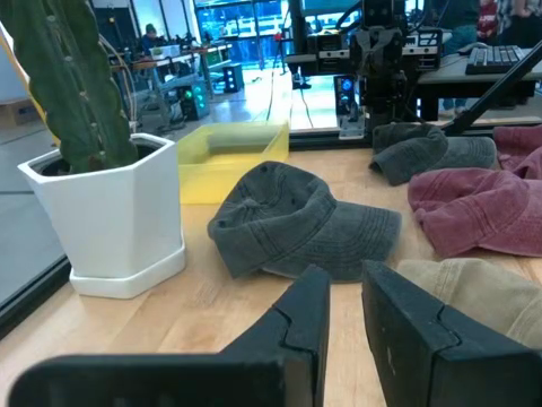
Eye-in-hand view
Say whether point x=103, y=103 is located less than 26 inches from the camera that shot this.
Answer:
Yes
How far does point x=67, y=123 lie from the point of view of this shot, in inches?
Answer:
Around 13.8 inches
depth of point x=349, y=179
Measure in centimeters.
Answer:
Around 59.1 centimeters
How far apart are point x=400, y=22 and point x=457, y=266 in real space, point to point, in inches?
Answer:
Around 16.2 inches
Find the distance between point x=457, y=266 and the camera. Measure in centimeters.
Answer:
Around 27.8 centimeters
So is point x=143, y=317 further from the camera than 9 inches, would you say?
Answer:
Yes
